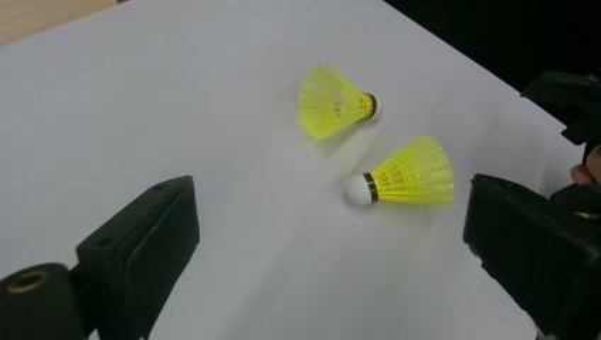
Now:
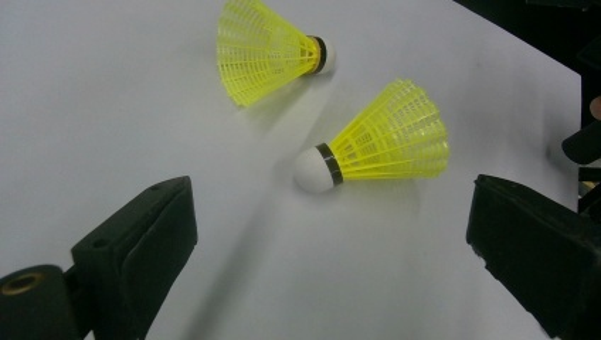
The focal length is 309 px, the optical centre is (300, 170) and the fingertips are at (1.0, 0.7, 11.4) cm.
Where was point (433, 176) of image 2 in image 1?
[442, 205]
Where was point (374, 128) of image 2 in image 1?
[404, 167]
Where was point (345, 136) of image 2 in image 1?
[383, 170]
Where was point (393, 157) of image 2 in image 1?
[415, 189]
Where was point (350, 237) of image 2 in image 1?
[378, 240]
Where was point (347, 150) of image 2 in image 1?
[384, 180]
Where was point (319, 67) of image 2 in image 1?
[370, 116]
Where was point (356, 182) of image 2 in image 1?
[387, 202]
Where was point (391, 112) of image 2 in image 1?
[417, 158]
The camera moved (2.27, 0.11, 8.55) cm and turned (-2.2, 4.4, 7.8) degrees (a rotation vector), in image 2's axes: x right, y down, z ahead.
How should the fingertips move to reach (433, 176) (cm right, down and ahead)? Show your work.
Same point in image 1: (442, 205)
Lens distortion: small
Without the rotation = (442, 205) rotated by (2.2, -4.4, -7.8) degrees = (416, 175)
Shift in x = 416 - 433 = -17 px
Pixels from centre = 416 - 300 = 116 px
Depth = (focal length · move right - pixels from centre · move ahead) / shift = (309 · 2.27 - 116 · 8.55) / (-17) = (701.43 - 991.8) / (-17) = -290.37 / (-17) = 17.1 cm
Right of the camera = (x - centre x) · depth / focal length = (433 - 300) · 17.1 / 309 = 7.4 cm
Down from the camera = (y - centre y) · depth / focal length = (176 - 170) · 17.1 / 309 = 0.3 cm
From the fingertips = (right, down, depth) - fingertips = (7.4, 0.3, 17.1) - (1.0, 0.7, 11.4) = (6.4, -0.4, 5.7) cm
Between the fingers? no
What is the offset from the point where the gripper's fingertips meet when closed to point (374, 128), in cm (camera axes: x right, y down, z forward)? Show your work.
Same point in image 1: (404, 167)
Lens distortion: small
Without the rotation = (404, 167) rotated by (2.2, -4.4, -7.8) degrees = (376, 143)
Shift in y = 143 - 128 = 15 px
Pixels from centre = 143 - 170 = -27 px
Depth = (focal length · move down - pixels from centre · move ahead) / shift = (309 · 0.11 - (-27) · 8.55) / 15 = (33.99 - (-230.85)) / 15 = 264.84 / 15 = 17.7 cm
Right of the camera = (x - centre x) · depth / focal length = (374 - 300) · 17.7 / 309 = 4.2 cm
Down from the camera = (y - centre y) · depth / focal length = (128 - 170) · 17.7 / 309 = -2.4 cm
From the fingertips = (right, down, depth) - fingertips = (4.2, -2.4, 17.7) - (1.0, 0.7, 11.4) = (3.2, -3.1, 6.3) cm
Between the fingers? no
